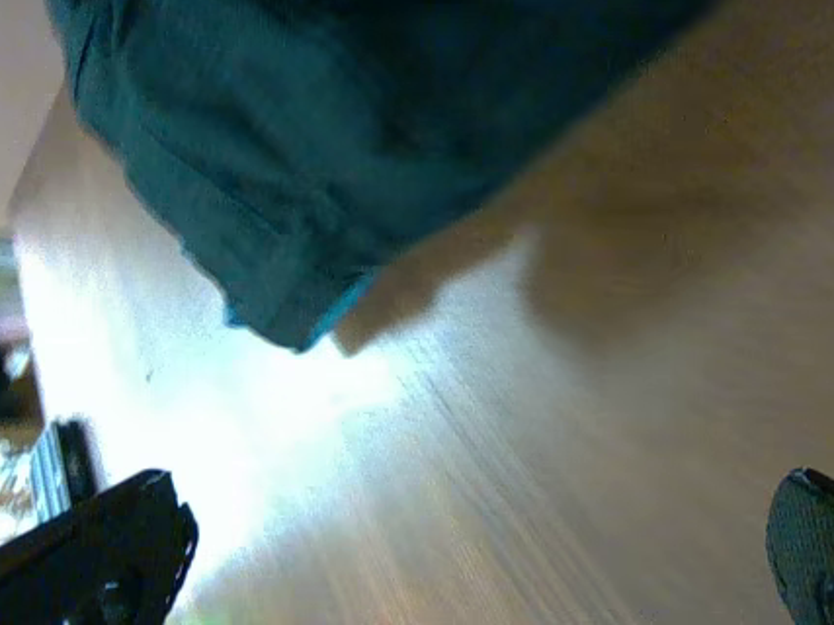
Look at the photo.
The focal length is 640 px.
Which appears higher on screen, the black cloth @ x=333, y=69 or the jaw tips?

the black cloth @ x=333, y=69

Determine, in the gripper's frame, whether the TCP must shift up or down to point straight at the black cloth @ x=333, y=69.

up

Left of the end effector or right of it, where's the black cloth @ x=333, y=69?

left

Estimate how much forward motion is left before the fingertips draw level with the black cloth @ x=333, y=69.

about 5.5 inches

